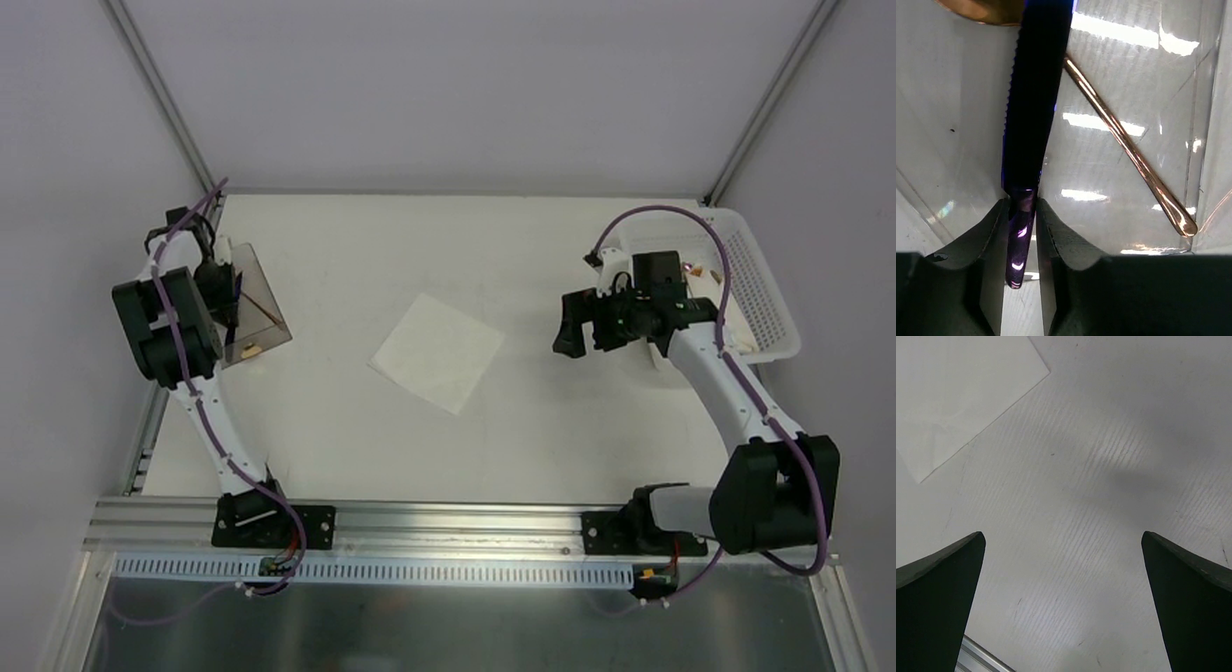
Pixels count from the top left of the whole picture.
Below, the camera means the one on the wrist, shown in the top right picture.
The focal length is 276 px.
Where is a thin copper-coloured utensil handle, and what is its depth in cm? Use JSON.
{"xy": [1121, 140], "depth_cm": 12.5}
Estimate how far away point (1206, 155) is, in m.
0.131
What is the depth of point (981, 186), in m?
0.145
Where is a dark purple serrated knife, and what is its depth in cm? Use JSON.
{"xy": [1033, 104], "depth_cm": 10.7}
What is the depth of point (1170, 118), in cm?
11.8
